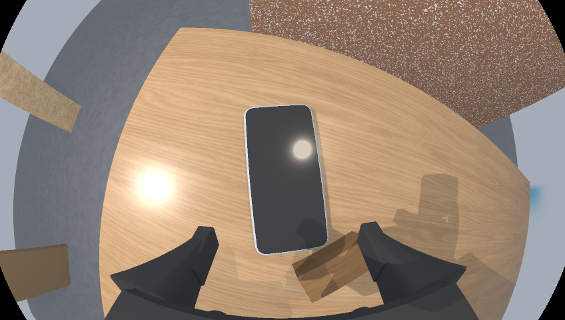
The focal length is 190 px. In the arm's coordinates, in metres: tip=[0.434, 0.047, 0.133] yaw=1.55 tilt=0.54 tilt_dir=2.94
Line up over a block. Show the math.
Block: pixel (330, 267)
Where the gripper would land: (278, 220)
Gap right in the image ≈ 0.040 m
Gap up in the image ≈ -0.041 m
Image right, in the arm's axes = (cos(yaw), sin(yaw)) = (cos(1.55), sin(1.55)) = (0.021, 1.000)
Image up, in the arm's axes = (-sin(yaw), cos(yaw)) = (-1.000, 0.021)
Move = gap right × image right + gap up × image up = 0.040 × (0.021, 1.000) + (-0.041) × (-1.000, 0.021) = (0.042, 0.039) m
Goal = tip + move = (0.434, 0.047) + (0.042, 0.039) = (0.476, 0.086) m
Distance to move = √(0.042² + 0.039²) = 0.057 m
Lined up before moving (within 0.02 m)? 0.057 ≥ 0.02, so no
